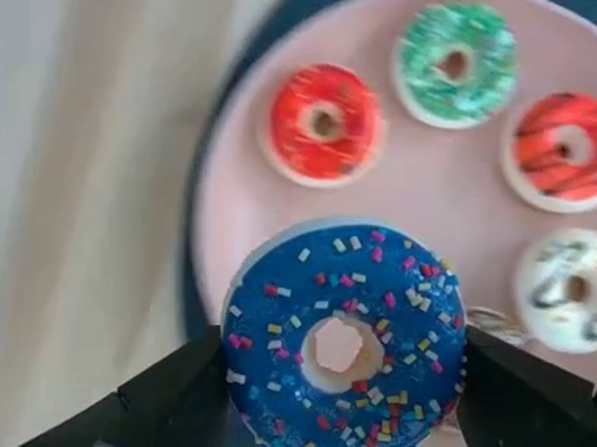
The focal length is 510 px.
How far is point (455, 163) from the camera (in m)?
0.216
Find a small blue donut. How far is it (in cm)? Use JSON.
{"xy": [344, 269], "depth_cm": 8.9}
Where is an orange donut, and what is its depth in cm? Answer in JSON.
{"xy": [566, 153], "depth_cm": 19.8}
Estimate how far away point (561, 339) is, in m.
0.194
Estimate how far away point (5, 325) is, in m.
0.222
